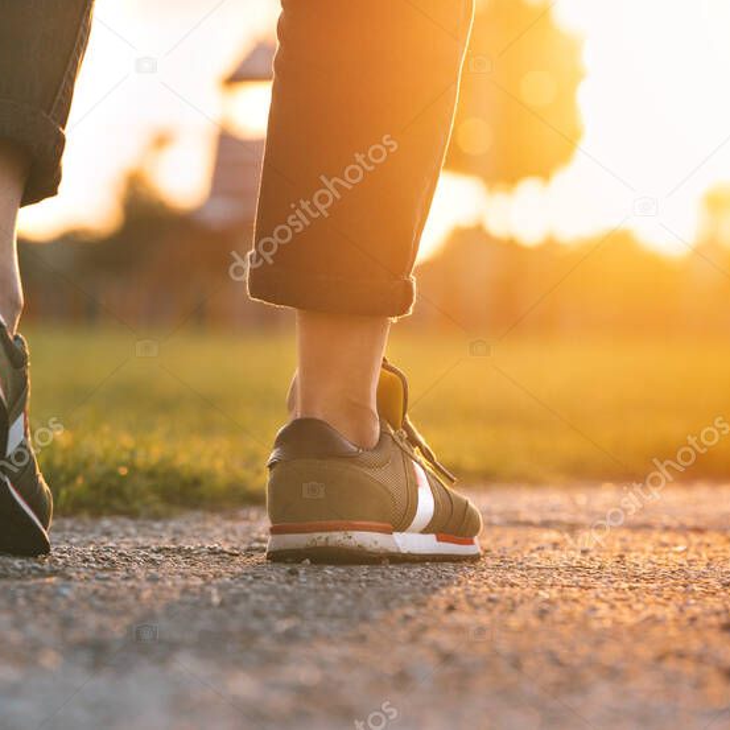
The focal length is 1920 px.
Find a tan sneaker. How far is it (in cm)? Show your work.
Position in the image: (366, 494)
Edges: (271, 478), (479, 512)
Apparent span = sqrt((479 - 271)**2 + (512 - 478)**2) = 211 px
Actual span ~ 15.1 cm
Depth = focal length * actual span / apparent span = 1920 * 15.1 / 211 = 137.4 cm
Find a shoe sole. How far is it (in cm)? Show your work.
Position in the image: (366, 544)
Edges: (268, 544), (479, 549)
Apparent span = sqrt((479 - 268)**2 + (549 - 544)**2) = 211 px
Actual span ~ 14.9 cm
Depth = focal length * actual span / apparent span = 1920 * 14.9 / 211 = 135.6 cm
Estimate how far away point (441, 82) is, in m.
1.398
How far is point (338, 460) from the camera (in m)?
1.367
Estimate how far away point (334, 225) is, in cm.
135.5
